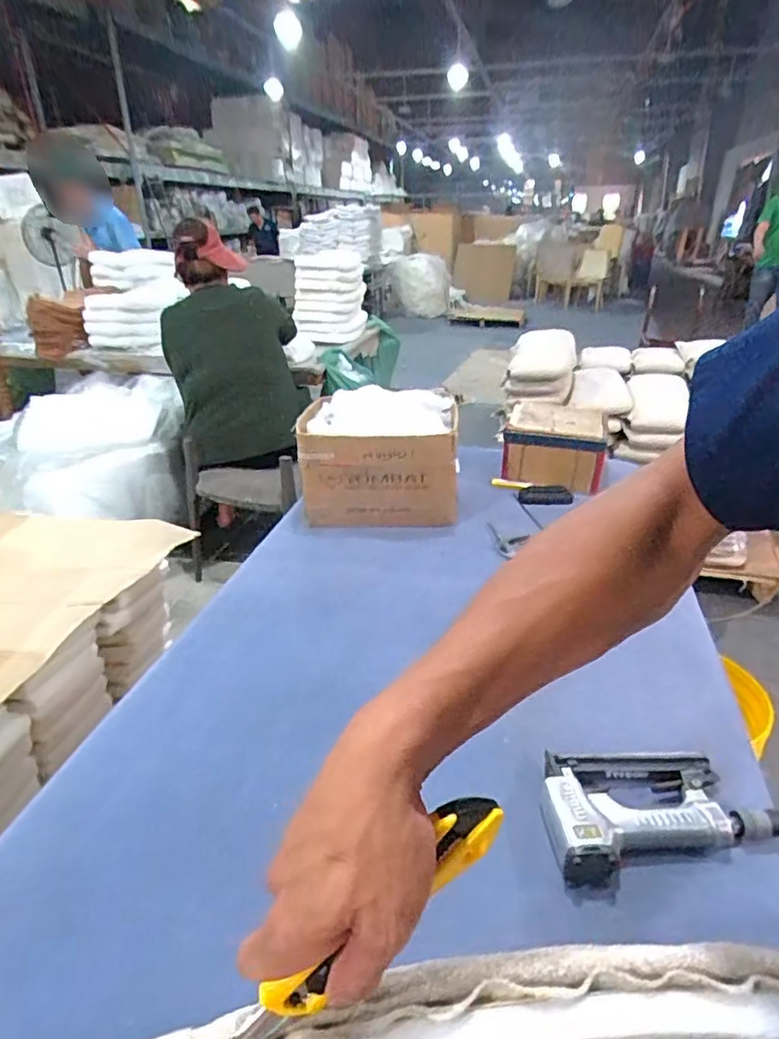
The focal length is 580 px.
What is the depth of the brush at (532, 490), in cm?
122.1
